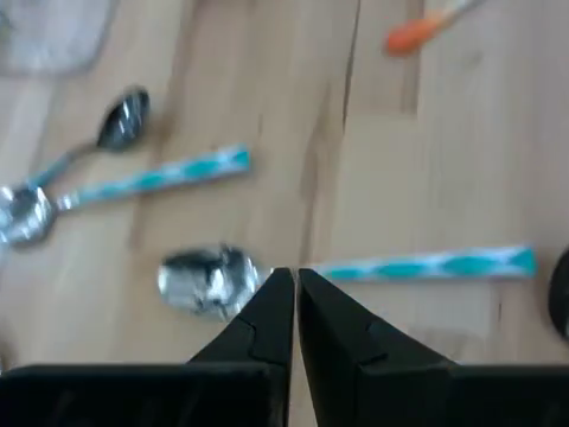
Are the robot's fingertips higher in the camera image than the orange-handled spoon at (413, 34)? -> Nope.
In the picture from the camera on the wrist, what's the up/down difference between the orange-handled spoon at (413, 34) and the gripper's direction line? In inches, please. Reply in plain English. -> 3.3 inches up in the wrist view.
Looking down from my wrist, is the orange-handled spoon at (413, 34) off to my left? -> Nope
